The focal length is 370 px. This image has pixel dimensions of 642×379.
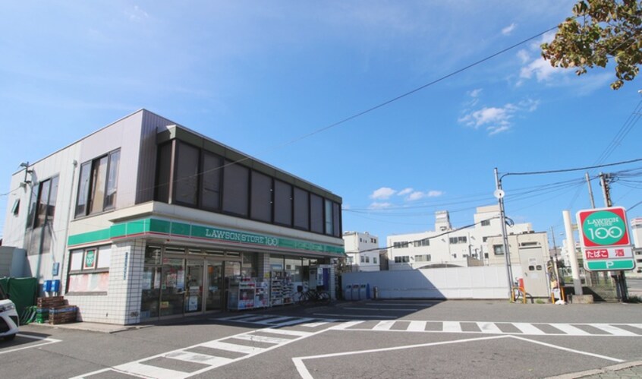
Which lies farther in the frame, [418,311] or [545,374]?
[418,311]

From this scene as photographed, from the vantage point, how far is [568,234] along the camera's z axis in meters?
19.6

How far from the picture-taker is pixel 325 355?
788cm

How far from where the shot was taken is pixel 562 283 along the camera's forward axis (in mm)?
23016

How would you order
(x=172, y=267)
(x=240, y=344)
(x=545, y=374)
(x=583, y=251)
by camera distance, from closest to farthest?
(x=545, y=374), (x=240, y=344), (x=172, y=267), (x=583, y=251)

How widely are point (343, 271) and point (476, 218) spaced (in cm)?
5152

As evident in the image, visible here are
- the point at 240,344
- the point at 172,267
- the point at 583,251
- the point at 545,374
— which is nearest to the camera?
the point at 545,374

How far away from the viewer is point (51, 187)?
18.6 m

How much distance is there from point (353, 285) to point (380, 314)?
34.1ft

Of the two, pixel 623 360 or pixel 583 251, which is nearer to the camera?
pixel 623 360

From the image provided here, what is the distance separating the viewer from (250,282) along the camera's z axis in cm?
1786

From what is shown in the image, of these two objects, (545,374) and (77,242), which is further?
(77,242)

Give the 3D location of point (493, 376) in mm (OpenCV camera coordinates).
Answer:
(2863, 3096, 6125)

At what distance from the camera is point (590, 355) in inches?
290

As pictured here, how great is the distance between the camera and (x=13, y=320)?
427 inches

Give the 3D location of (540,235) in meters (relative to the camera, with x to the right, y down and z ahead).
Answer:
(27.88, 5.87, 46.88)

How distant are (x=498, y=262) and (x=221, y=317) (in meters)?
45.7

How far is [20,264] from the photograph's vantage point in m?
18.7

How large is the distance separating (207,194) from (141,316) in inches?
207

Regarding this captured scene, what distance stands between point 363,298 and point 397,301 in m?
2.69

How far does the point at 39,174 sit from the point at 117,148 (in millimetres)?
7930

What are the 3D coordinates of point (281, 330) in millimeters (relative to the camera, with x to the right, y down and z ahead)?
(-1256, 4424, 11641)

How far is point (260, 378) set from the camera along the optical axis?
6.37 m
